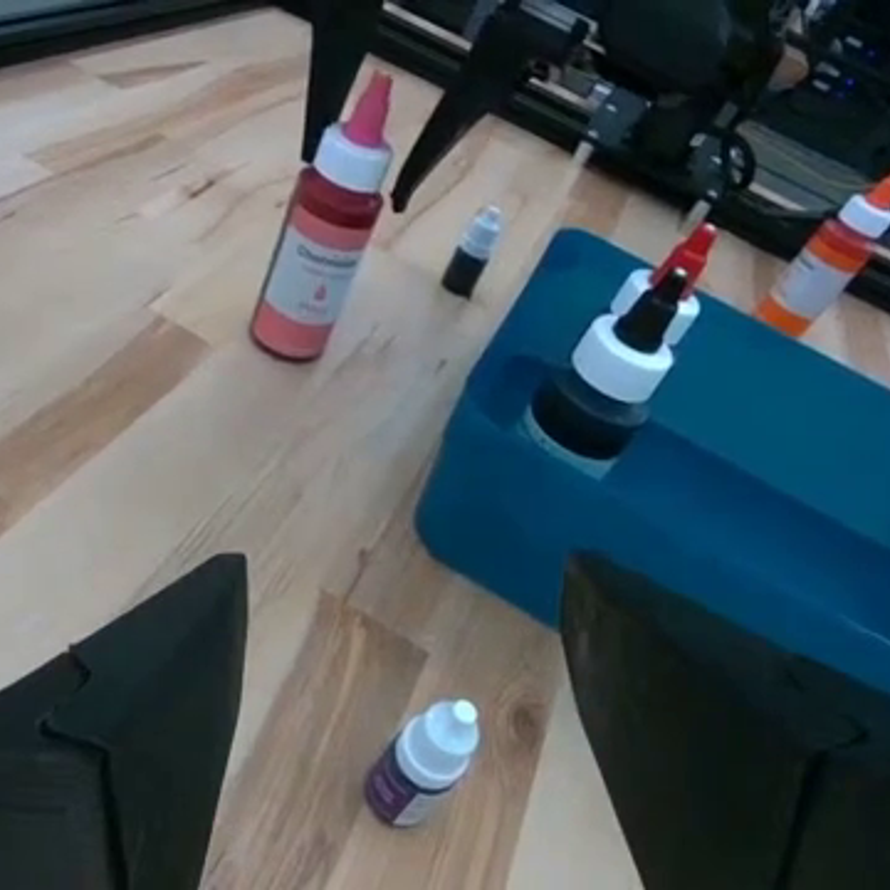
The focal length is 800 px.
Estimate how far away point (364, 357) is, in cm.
37.2
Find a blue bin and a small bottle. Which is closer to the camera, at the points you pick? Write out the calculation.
Blue bin: at (812, 505), depth ≈ 40.1 cm
Small bottle: at (416, 775), depth ≈ 20.0 cm
Depths: 20.0 < 40.1
Closer to the camera: small bottle
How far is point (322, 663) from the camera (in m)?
0.25
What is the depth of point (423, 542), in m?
0.29
